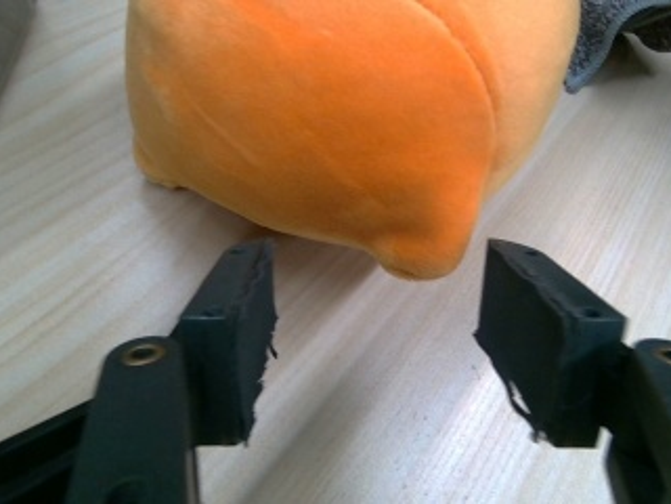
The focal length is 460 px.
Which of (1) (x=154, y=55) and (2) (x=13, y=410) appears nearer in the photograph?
(1) (x=154, y=55)

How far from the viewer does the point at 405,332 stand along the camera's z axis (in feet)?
0.514

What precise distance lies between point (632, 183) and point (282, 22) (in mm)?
205

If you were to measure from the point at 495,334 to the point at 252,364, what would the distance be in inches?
2.02

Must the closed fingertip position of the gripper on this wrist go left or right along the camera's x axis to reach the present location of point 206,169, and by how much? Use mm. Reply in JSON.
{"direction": "left", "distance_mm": 44}

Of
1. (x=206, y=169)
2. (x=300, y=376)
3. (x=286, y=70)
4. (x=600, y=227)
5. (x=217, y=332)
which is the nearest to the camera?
(x=217, y=332)

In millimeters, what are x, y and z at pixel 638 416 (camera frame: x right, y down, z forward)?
(43, 23, 64)

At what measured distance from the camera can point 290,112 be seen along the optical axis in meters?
0.098

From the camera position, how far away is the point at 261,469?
126 mm

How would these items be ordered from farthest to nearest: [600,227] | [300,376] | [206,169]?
[600,227] > [300,376] > [206,169]

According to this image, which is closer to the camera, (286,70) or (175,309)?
(286,70)

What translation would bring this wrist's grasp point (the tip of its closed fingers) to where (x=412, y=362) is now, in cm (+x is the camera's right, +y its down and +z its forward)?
(1.5, 2.9, 3.8)

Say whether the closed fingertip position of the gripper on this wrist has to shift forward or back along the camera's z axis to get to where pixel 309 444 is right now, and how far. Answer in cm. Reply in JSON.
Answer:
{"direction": "forward", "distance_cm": 1.9}

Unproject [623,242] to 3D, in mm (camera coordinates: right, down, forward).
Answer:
(129, -4, 201)

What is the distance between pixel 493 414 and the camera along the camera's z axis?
5.86 inches

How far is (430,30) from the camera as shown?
0.299 ft

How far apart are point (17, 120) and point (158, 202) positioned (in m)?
0.061

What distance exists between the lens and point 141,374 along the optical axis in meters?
0.064

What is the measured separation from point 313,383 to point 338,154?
2.96 inches

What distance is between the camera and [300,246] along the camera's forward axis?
165mm

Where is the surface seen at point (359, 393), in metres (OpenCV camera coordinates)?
(0.008, 0.044, 0.143)

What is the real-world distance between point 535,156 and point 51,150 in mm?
206

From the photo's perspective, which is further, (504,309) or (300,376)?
(300,376)

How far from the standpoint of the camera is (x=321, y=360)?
0.145 meters

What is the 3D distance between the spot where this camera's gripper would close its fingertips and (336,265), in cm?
5.2

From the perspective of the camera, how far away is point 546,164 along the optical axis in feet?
0.712

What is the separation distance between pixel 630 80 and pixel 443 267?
0.255 meters
